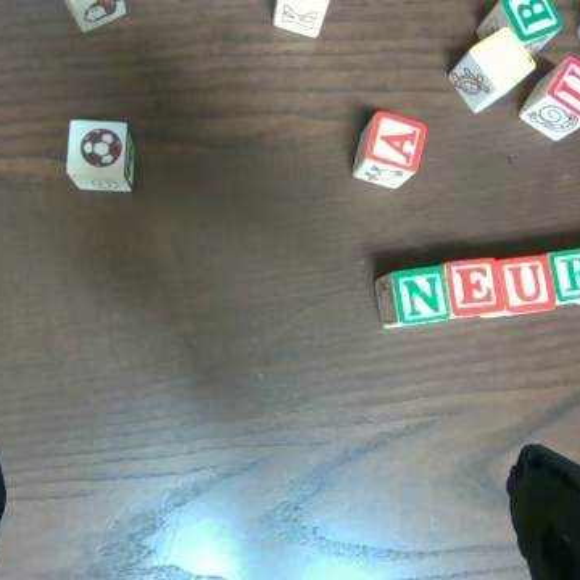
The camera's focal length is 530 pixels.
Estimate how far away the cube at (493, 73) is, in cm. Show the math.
Real size ≈ 3.2 cm
Edge pixels: (473, 46), (507, 91)
Apparent size = √((507 - 473)² + (91 - 46)²) = 56 px
Depth = focal length · real size / apparent size = 530 · 3.2 / 56 = 30.3 cm
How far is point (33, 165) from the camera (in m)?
0.306
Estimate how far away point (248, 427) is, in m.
0.298
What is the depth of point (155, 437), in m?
0.293
